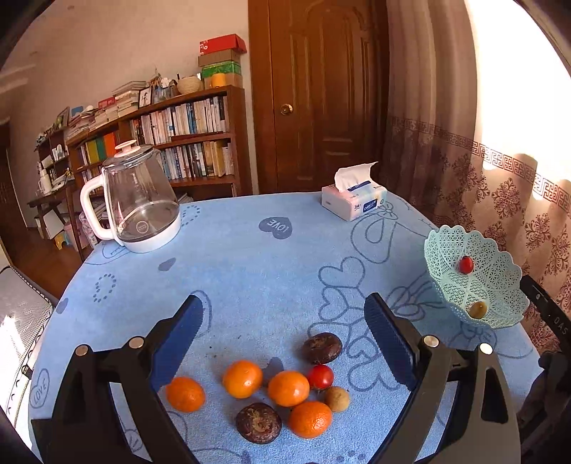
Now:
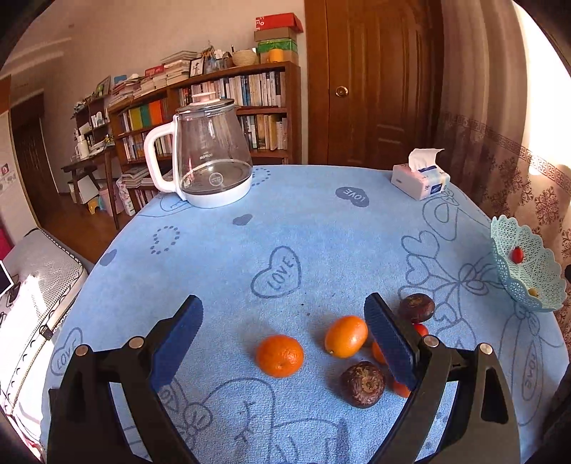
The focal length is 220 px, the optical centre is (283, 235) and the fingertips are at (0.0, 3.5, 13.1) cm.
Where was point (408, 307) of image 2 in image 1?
[308, 350]
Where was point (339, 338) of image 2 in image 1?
[233, 382]
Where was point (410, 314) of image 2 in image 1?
[311, 357]
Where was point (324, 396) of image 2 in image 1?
[228, 430]
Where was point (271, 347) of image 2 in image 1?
[173, 388]
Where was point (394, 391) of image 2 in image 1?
[293, 430]
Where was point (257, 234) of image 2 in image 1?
[177, 279]
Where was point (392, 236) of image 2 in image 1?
[309, 268]
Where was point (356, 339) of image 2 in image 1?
[249, 382]
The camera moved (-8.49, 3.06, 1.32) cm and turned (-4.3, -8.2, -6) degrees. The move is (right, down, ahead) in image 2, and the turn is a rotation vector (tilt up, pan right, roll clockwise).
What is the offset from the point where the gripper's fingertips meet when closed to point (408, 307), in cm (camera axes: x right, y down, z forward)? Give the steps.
In image 1: (308, 350)
Lens distortion: too large to triangulate
Depth ≈ 19.0 cm
Right of the camera ≈ 12.7 cm
Down from the camera ≈ 7.4 cm
From the fingertips = (right, down, depth) − fingertips = (12.7, 7.4, 19.0) − (0.0, 3.5, 13.1) = (12.7, 3.9, 5.9) cm
If I closed now, would that point be between the fingertips? no
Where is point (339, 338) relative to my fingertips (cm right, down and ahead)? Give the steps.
In image 1: (233, 382)
Lens distortion: too large to triangulate
Depth ≈ 16.7 cm
Right of the camera ≈ 4.8 cm
Down from the camera ≈ 8.7 cm
From the fingertips = (right, down, depth) − fingertips = (4.8, 8.7, 16.7) − (0.0, 3.5, 13.1) = (4.8, 5.2, 3.6) cm
If I closed now, would that point be between the fingertips? no
